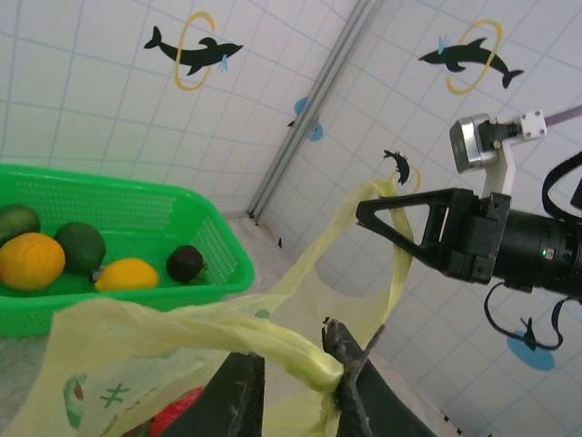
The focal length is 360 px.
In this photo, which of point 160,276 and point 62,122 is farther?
point 160,276

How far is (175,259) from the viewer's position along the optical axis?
0.591 metres

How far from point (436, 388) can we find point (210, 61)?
0.786 meters

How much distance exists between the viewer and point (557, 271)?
258mm

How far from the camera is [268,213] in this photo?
0.994 metres

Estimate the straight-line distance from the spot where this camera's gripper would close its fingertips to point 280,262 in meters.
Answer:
0.741

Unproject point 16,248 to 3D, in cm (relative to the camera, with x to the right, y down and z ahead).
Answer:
(-33.7, 3.4, 43.4)

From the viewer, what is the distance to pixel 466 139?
0.911 ft

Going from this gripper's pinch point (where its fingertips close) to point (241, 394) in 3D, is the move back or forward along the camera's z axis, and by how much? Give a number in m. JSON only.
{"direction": "back", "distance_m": 0.026}

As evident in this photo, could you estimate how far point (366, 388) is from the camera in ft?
0.236

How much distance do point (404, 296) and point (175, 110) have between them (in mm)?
599

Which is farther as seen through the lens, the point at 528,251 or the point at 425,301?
the point at 425,301

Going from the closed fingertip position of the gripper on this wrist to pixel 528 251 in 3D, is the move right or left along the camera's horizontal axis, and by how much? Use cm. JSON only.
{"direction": "right", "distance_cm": 17.2}

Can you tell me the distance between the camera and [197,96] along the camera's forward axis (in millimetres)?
648

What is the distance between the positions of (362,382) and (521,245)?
240mm

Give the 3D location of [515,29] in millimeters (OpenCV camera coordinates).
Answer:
(401, -339, 627)

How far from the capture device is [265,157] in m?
0.897

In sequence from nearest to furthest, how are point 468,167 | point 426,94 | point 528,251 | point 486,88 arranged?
point 528,251, point 468,167, point 486,88, point 426,94

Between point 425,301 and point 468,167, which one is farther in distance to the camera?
point 425,301

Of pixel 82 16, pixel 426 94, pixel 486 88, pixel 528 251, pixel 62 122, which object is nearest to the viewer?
pixel 528 251

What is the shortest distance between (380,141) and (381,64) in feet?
0.549

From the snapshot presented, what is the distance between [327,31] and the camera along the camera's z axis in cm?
76.5

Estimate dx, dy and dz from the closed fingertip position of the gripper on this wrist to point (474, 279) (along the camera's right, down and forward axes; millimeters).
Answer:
(127, 9, 152)

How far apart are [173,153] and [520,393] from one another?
0.801 meters

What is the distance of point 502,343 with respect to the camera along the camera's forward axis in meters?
0.672

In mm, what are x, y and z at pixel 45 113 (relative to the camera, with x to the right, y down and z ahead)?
(-342, -149, 492)

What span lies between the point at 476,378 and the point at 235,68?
76.2 centimetres
